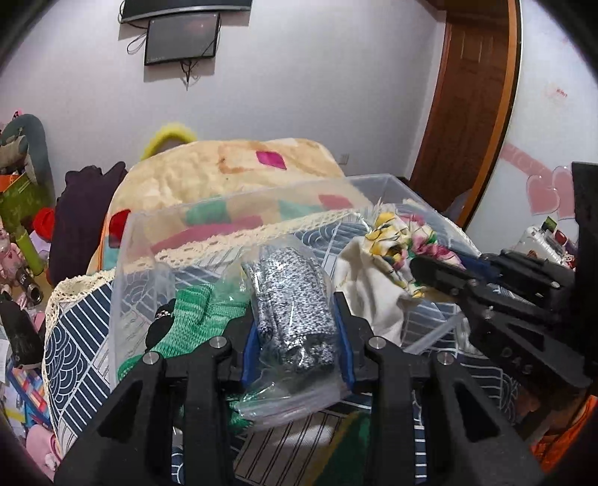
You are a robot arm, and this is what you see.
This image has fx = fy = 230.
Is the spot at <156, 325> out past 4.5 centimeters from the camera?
yes

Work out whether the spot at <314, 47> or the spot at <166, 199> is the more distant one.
The spot at <314, 47> is deeper.

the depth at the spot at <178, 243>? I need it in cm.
It's about 18.5 centimeters away.

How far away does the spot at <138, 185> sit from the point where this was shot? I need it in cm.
46.7 centimeters.

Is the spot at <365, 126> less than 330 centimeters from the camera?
yes

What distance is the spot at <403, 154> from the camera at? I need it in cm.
Around 202.8 centimeters.

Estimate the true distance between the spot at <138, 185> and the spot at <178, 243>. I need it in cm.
Looks like 43.9 centimeters.

